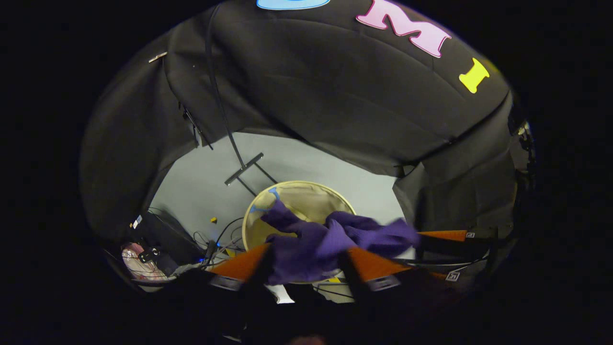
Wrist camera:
depth of point (206, 148) relative to point (334, 63), how much more
Roughly is fine.
=> Around 53 cm deeper.
Tell me the distance between the camera and point (373, 177). Roughly is fine.
=> That's 96 cm.
how far is point (387, 123) from point (373, 177) in real life
Roughly is fine.
=> It comes to 46 cm.
How far into the scene is point (210, 120), counting from the camera? Roughly is fine.
=> 80 cm from the camera.
Please report how much more distance separates the camera from point (387, 123) than from point (398, 78). Roughly is fine.
=> It's 22 cm farther away.
